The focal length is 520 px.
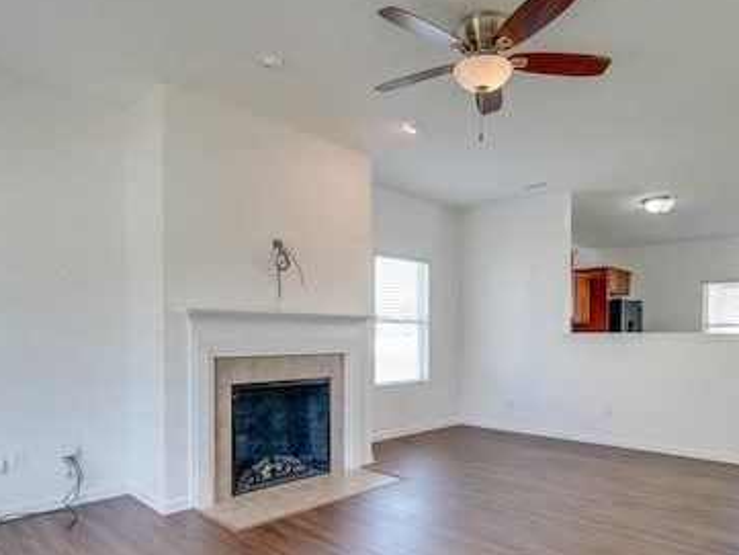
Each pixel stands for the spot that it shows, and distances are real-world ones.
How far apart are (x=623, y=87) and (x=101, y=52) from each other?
317 cm

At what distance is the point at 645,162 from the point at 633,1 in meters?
2.66

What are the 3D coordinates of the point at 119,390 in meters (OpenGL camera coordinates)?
(-1.80, -0.84, -3.70)

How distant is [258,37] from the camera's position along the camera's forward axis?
3.03 m

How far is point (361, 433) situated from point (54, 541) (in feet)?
7.80

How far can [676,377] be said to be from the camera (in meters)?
4.94

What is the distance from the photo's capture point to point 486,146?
4526mm

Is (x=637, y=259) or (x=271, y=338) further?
(x=637, y=259)

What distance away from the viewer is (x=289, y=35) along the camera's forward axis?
3.00 metres

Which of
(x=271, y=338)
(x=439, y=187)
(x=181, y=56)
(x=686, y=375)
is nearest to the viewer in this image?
(x=181, y=56)

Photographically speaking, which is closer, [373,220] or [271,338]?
[271,338]

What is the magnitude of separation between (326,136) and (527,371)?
11.5ft

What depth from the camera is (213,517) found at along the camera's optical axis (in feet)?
10.4

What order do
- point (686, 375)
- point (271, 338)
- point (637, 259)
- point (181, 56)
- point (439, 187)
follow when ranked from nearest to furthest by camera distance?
point (181, 56) → point (271, 338) → point (686, 375) → point (439, 187) → point (637, 259)

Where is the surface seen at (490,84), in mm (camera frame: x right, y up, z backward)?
(619, 945, -2758)

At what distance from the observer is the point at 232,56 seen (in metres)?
3.23

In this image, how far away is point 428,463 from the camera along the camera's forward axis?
14.8 feet

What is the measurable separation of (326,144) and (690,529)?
151 inches

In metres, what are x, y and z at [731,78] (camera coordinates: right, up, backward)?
(2.25, 1.19, -3.33)

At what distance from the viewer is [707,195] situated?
19.4 ft

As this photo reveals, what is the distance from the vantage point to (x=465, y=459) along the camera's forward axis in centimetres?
463

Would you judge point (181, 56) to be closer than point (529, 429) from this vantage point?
Yes

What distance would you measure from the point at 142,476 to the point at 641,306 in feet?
24.8
